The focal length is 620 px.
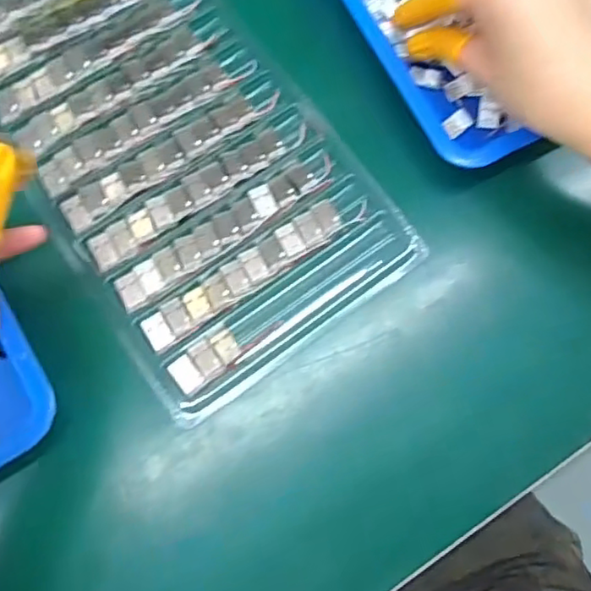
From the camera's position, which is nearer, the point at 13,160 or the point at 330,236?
the point at 13,160

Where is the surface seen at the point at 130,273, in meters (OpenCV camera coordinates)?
(-0.090, -0.013, 0.343)

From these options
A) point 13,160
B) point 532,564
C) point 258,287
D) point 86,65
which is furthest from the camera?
point 532,564

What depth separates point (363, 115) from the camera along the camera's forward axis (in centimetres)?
37.5

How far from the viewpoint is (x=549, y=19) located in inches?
10.95

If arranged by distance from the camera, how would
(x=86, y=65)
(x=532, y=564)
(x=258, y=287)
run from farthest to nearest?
(x=532, y=564) → (x=86, y=65) → (x=258, y=287)

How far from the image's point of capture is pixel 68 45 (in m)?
0.380

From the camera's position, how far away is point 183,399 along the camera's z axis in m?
0.327

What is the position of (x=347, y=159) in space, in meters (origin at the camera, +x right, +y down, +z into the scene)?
(0.030, -0.080, 0.358)

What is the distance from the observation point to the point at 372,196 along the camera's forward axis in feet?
1.154

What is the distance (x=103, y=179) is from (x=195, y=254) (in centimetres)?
7.1

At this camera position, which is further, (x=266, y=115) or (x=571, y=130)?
(x=266, y=115)

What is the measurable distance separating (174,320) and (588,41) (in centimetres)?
24.8

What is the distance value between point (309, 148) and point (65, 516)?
239 millimetres

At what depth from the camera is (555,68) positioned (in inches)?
11.06

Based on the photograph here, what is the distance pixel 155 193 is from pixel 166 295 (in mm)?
60

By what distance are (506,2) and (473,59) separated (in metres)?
0.043

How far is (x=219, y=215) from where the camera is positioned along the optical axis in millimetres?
349

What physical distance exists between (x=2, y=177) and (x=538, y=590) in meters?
0.432

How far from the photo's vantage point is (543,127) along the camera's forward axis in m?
0.299

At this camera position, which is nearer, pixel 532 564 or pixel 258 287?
pixel 258 287

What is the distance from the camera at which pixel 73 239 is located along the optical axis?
0.350 meters

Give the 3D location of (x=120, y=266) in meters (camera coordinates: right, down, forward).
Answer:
(-0.096, -0.016, 0.344)
